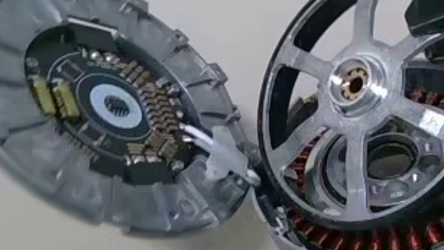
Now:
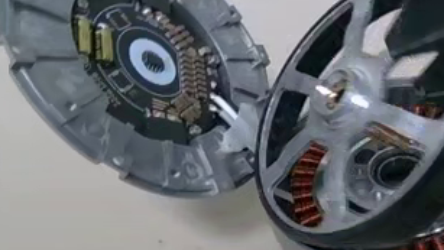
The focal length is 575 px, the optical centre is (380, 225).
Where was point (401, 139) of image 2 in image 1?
moved
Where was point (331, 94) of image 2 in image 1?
moved
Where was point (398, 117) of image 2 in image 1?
moved
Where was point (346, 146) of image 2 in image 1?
moved
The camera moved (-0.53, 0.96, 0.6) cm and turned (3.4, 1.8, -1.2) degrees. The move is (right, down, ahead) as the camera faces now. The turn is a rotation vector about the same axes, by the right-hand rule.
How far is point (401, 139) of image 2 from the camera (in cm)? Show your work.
In image 1: it moved, so can't triangulate
Depth ≈ 14.4 cm
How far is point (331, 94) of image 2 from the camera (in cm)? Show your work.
In image 1: it moved, so can't triangulate
Depth ≈ 15.1 cm
